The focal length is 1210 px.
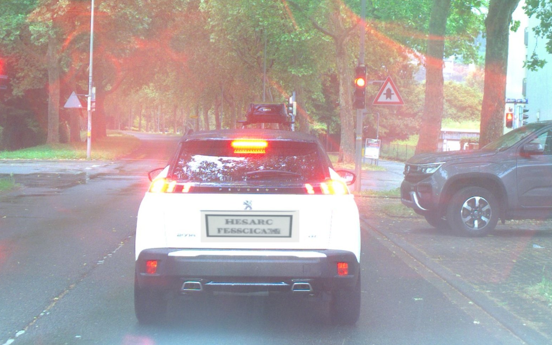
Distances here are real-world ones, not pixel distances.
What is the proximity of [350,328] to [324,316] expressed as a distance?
0.22 metres

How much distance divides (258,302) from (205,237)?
2.02 ft

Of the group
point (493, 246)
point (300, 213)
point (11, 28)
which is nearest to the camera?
point (300, 213)

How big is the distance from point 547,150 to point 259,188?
10.0 metres

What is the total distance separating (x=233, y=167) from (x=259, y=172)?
0.65ft

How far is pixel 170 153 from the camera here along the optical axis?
908 centimetres

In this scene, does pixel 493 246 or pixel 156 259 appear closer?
pixel 156 259

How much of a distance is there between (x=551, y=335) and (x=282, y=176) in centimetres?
238

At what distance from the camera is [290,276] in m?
8.92

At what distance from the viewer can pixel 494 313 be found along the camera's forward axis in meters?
10.5

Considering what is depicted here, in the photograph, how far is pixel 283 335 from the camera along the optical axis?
29.4ft

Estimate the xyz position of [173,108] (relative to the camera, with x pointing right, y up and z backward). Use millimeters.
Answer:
(-753, 473, -8961)

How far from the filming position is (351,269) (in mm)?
8980

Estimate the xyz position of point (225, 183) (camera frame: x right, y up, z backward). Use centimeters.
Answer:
(-37, -8, -894)

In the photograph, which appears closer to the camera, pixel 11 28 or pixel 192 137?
pixel 192 137

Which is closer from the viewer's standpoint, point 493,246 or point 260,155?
point 260,155

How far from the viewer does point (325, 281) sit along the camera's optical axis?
353 inches

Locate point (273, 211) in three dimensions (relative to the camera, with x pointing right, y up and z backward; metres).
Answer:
(-0.02, -0.29, -8.90)

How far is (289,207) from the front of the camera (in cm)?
891

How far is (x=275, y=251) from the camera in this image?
8.94 metres

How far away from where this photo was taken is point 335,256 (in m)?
8.99

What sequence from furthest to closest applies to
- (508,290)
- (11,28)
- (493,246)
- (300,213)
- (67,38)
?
(67,38) → (11,28) → (493,246) → (508,290) → (300,213)

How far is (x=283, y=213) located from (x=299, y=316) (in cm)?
77
